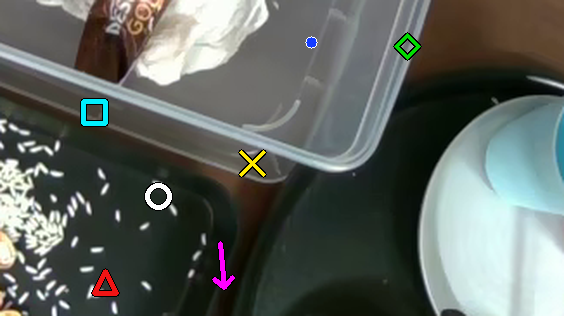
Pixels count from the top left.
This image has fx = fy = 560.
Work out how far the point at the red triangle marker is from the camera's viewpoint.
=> About 320 mm
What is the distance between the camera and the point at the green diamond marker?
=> About 255 mm
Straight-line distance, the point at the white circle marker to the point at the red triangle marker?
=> About 55 mm
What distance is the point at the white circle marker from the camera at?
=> About 329 mm
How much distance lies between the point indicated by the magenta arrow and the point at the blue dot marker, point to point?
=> About 159 mm
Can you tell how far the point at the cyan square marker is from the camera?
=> About 322 mm
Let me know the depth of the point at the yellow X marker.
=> About 338 mm
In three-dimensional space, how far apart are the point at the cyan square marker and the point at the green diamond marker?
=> About 178 mm
